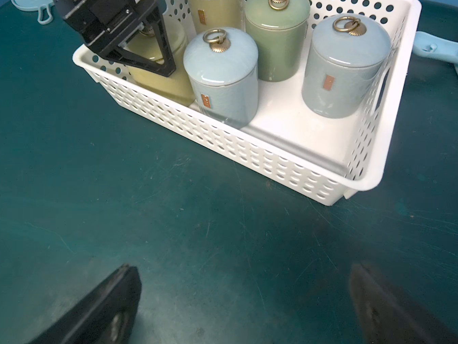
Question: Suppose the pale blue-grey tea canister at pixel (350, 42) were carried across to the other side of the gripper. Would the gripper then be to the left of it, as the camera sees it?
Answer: no

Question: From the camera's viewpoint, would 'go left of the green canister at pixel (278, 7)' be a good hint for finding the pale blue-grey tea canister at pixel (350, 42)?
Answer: no

